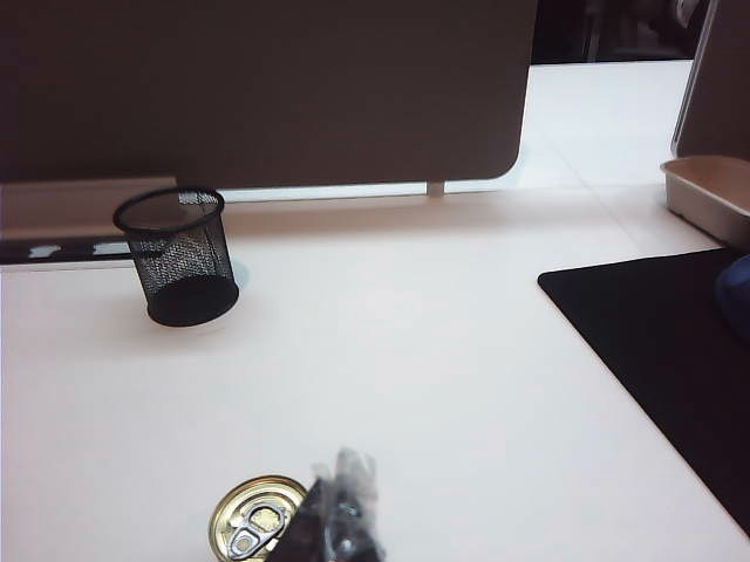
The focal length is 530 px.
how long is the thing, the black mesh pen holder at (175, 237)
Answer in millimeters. 129
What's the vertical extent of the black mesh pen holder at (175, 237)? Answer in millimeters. 95
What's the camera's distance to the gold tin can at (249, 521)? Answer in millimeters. 278
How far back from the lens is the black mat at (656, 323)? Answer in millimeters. 460
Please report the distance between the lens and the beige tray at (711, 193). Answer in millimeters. 562
